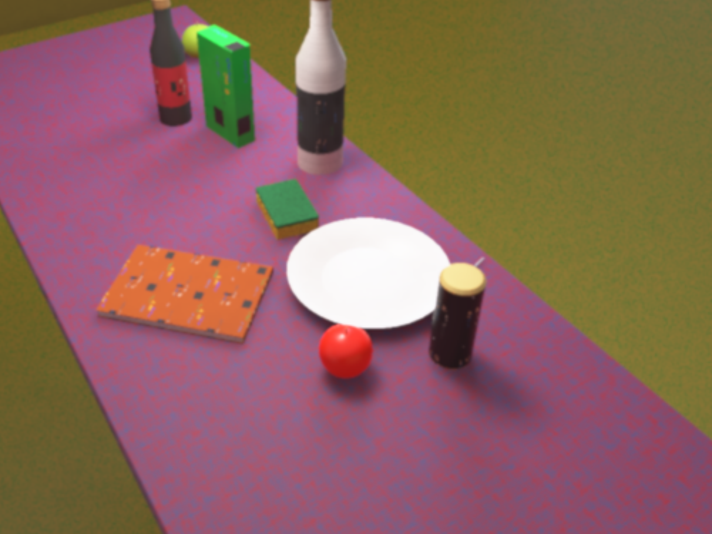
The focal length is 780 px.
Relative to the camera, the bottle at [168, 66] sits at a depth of 4.3 ft.
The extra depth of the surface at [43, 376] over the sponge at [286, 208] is 3.1 ft.
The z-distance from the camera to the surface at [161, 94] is 4.4 ft.
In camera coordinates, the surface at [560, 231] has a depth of 8.8 ft.
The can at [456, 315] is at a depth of 3.0 ft.
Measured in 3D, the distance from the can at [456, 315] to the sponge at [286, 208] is 1.2 ft.
